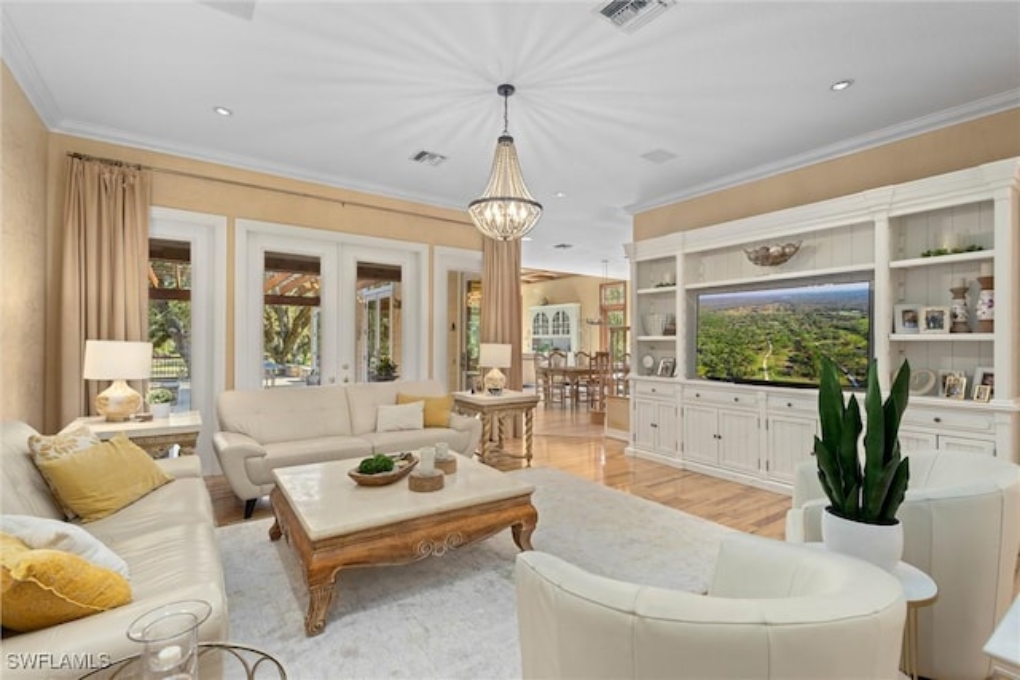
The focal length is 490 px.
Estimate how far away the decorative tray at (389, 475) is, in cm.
270.9
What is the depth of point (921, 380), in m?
3.541
